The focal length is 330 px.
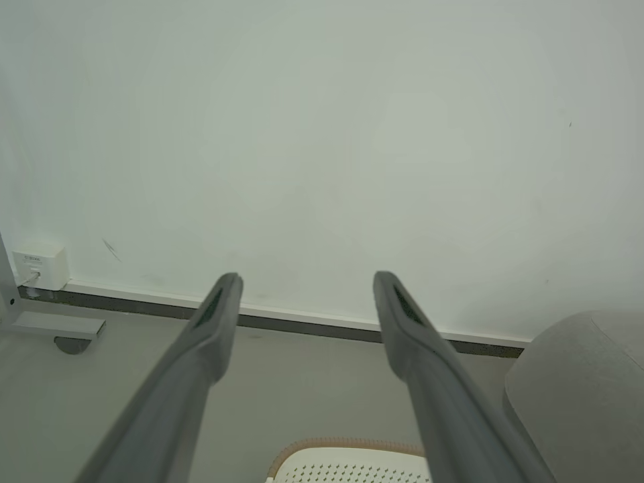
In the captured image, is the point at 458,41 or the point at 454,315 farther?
the point at 454,315

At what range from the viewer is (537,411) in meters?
0.581

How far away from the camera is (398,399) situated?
723mm

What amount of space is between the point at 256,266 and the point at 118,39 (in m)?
0.488

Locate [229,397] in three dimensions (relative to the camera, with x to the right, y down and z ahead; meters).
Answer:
(-0.186, 0.317, 0.636)

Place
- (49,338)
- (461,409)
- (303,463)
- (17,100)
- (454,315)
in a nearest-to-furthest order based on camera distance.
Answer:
1. (461,409)
2. (303,463)
3. (17,100)
4. (49,338)
5. (454,315)

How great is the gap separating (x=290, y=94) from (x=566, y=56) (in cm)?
48.7

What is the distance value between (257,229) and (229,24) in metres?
0.368

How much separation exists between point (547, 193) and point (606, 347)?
331mm

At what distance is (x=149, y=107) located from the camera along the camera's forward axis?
573mm

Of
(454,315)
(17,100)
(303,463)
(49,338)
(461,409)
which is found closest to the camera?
(461,409)

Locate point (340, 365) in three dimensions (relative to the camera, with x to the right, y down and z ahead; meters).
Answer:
(0.045, 0.299, 0.778)

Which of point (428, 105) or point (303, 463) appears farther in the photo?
point (428, 105)

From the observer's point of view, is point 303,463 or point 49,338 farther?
point 49,338

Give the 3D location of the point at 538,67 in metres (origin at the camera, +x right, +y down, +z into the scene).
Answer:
(0.380, -0.307, 0.596)

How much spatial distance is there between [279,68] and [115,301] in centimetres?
63.3

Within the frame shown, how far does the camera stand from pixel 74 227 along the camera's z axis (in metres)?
0.661

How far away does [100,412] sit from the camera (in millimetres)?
546

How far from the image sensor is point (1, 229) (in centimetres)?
64.6

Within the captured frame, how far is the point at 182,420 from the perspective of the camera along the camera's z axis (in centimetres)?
6.2

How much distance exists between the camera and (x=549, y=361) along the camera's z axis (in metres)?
0.588

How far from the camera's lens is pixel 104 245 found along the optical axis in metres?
0.685

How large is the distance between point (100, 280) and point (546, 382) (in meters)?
0.941
